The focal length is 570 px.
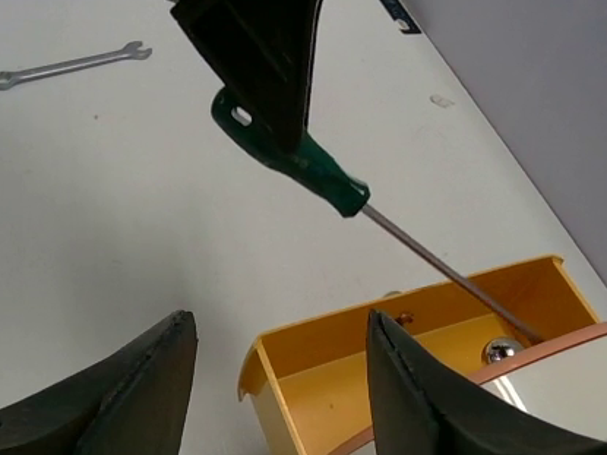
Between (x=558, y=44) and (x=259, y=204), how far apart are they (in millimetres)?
378

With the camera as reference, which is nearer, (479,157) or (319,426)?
(319,426)

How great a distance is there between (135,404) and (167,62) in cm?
68.8

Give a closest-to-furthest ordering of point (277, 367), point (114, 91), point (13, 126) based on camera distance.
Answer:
point (277, 367), point (13, 126), point (114, 91)

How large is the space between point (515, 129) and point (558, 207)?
116 millimetres

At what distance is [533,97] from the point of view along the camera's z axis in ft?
2.263

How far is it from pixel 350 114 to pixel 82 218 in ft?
1.132

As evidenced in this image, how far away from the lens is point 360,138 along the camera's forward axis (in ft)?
2.287

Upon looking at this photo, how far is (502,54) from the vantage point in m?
0.730

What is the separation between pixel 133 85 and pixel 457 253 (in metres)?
0.420

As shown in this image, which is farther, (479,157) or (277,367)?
(479,157)

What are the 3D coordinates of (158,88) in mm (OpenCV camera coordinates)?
(-172, -164, 691)

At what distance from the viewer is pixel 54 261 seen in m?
0.514

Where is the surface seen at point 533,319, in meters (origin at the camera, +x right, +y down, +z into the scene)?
(0.158, 0.063, 0.389)

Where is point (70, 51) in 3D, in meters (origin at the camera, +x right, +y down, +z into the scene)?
(-0.282, -0.212, 0.705)

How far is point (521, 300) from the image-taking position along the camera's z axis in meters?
0.395

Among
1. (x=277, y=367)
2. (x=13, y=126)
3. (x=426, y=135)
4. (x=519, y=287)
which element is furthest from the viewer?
(x=426, y=135)

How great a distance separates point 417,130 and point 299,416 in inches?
18.18

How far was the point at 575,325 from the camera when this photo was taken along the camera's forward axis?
0.364 metres

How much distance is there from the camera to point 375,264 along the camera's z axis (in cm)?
57.7

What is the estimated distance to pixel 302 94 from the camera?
0.286 m

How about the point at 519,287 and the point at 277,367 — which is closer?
the point at 277,367

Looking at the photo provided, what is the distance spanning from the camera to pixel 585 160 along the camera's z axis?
2.051ft
